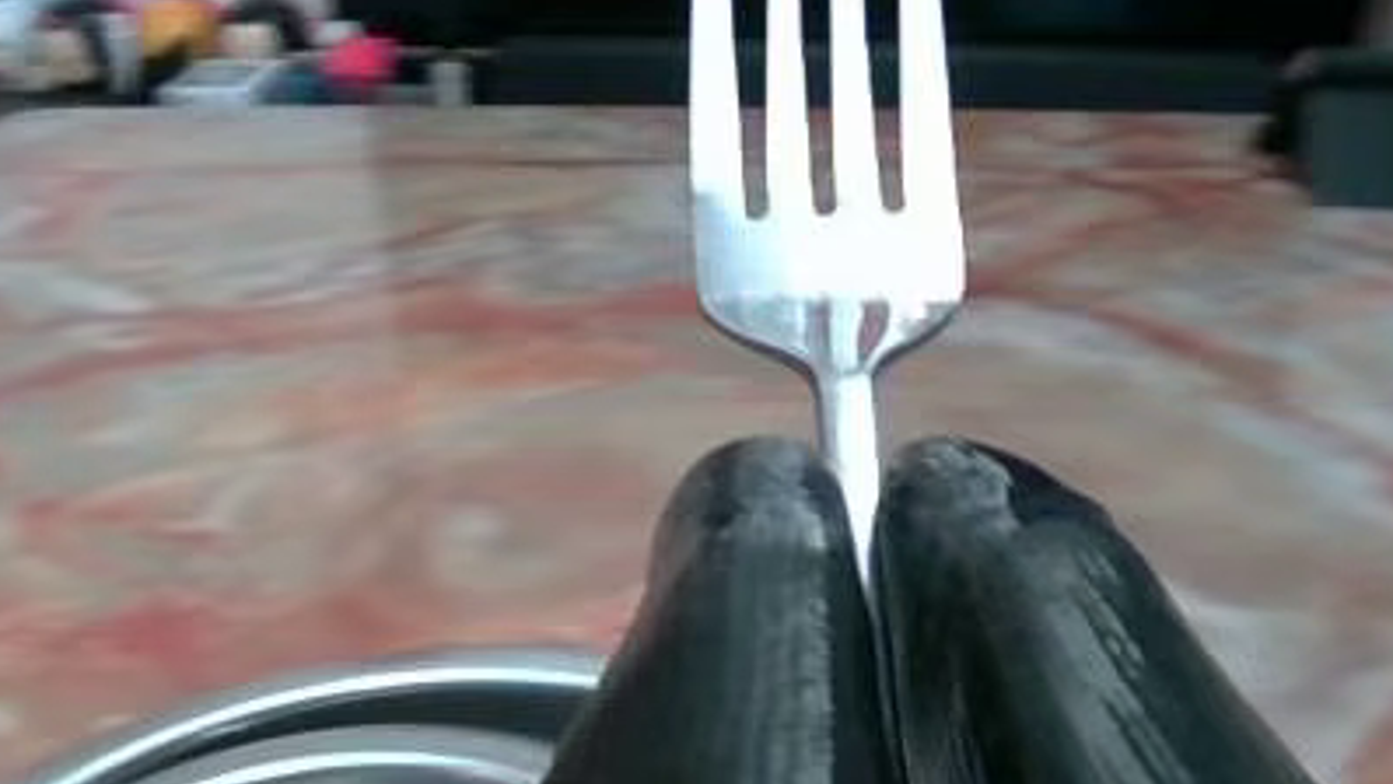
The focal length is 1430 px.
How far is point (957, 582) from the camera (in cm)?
7.7
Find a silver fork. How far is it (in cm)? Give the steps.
Pixel: (845, 288)
Edge pixels: (693, 224), (957, 200)
Size in the image = √((957 - 693)² + (224 - 200)²) = 265 px
True size ≈ 2.3 cm
Distance = focal length · true size / size in the image = 1430 · 2.3 / 265 = 12.4 cm
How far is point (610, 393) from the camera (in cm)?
47.2
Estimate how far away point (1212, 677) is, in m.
0.07
